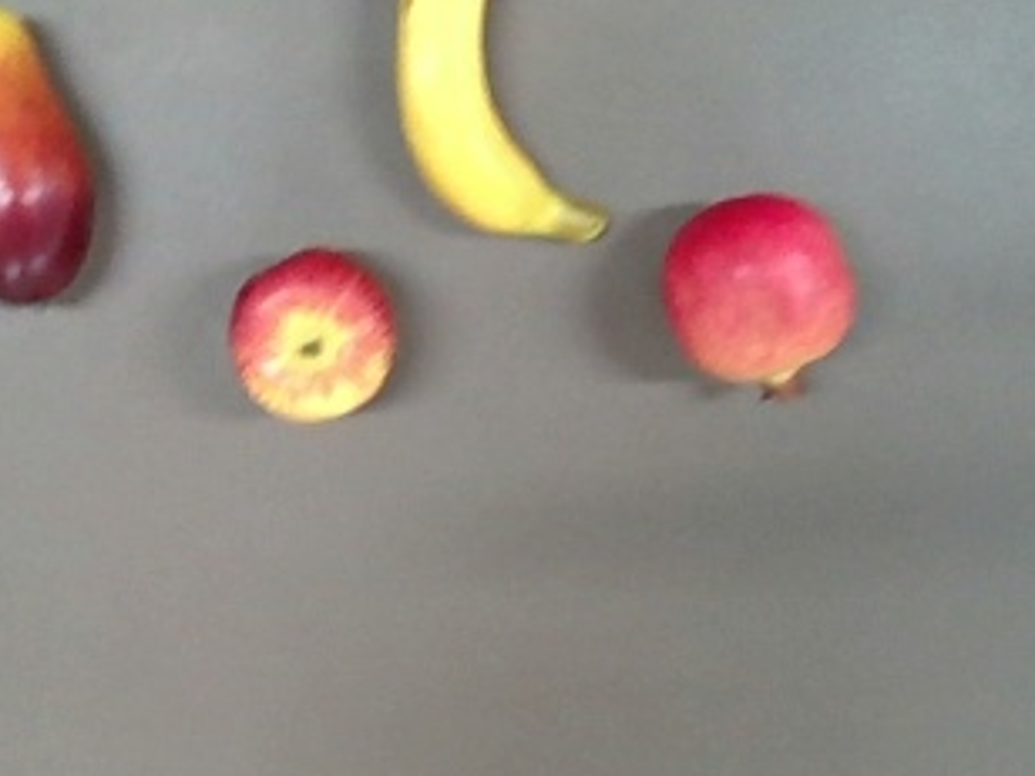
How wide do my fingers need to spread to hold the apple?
6.9 centimeters

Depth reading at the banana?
52.6 centimeters

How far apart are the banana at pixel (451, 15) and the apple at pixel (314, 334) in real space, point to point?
14.1 centimeters

